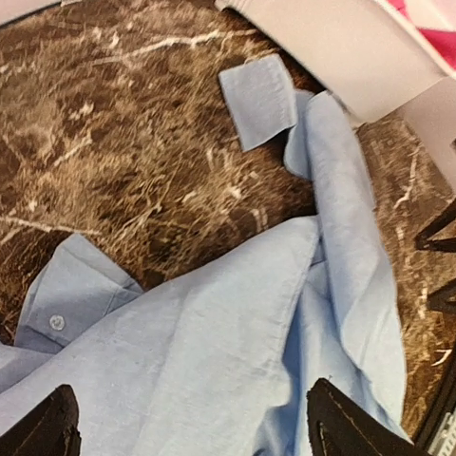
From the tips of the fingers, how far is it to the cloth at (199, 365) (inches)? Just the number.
4.2
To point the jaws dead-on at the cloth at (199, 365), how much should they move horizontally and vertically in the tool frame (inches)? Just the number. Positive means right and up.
0.2, -2.8
